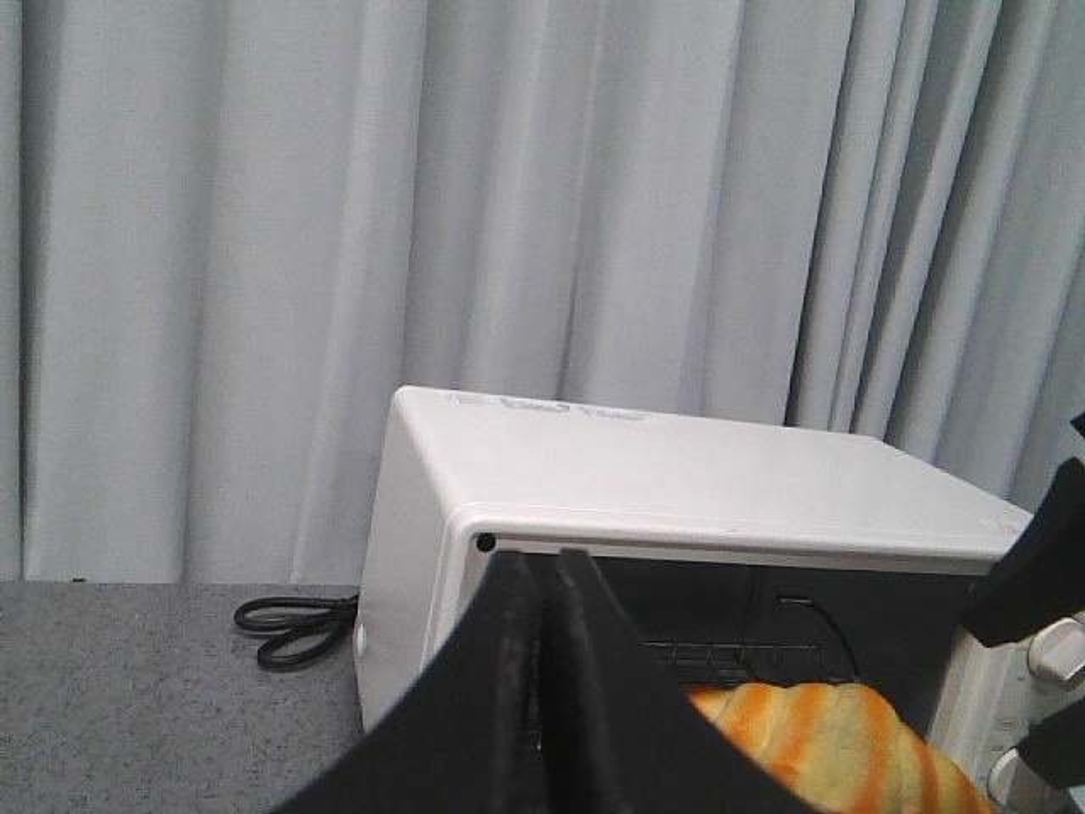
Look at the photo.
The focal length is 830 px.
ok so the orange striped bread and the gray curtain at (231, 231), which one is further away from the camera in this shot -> gray curtain
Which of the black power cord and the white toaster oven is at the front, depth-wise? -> white toaster oven
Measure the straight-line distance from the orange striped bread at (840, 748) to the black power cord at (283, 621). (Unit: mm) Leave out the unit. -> 383
